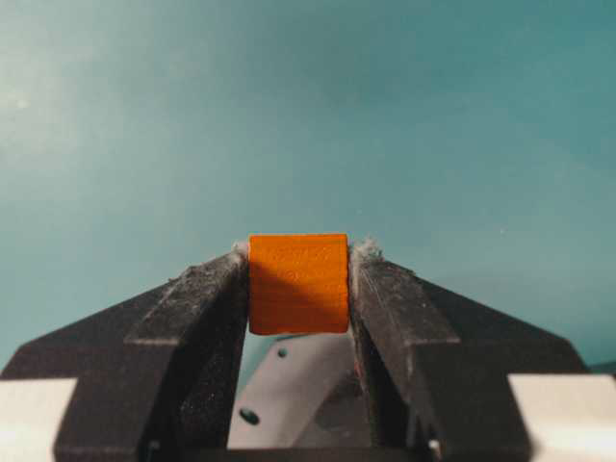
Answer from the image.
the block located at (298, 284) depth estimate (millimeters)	154
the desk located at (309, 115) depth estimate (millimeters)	352
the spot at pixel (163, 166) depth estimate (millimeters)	359
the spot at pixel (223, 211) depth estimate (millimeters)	354
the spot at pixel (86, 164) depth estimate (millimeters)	364
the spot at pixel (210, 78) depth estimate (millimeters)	359
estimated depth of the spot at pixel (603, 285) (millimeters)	333
